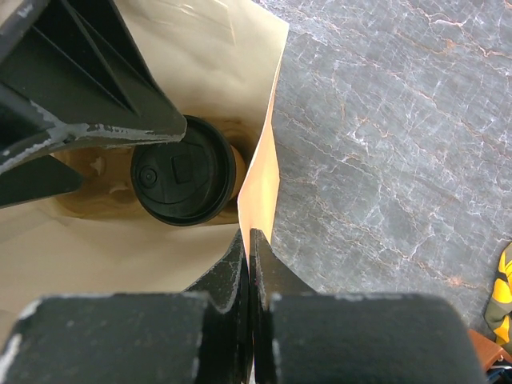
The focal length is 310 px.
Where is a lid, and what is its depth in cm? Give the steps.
Location: (184, 179)
Endpoints: (142, 203), (230, 147)
Size in pixels = sqrt((230 - 142)**2 + (203 - 147)**2) = 104 px
True size ~ 7.9 cm
Depth = focal length * true size / size in pixels = 310 * 7.9 / 104 = 23.5 cm
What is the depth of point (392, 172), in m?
0.37
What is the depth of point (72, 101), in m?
0.10
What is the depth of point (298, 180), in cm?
36.8
